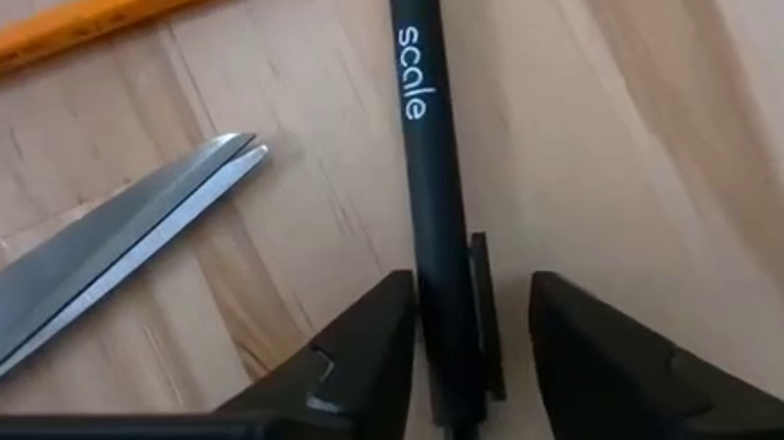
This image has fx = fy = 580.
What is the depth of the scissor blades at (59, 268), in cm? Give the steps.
Physical size ≈ 1.4 cm
Opposite edges: (42, 243), (86, 310)
Size in the image = √((86 − 42)² + (310 − 243)²) = 80 px
Depth = focal length × physical size / size in the image = 580 × 1.4 / 80 = 10.2 cm
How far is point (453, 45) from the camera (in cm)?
11.3
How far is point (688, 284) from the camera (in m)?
0.111
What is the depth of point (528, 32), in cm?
11.5
